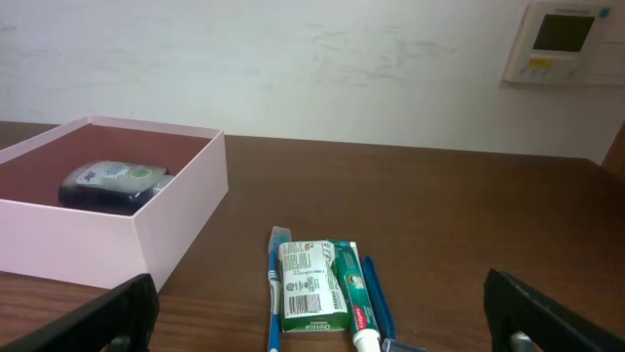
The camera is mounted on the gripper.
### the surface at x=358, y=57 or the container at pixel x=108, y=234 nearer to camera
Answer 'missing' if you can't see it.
the container at pixel x=108, y=234

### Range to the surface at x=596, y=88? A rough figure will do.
57 centimetres

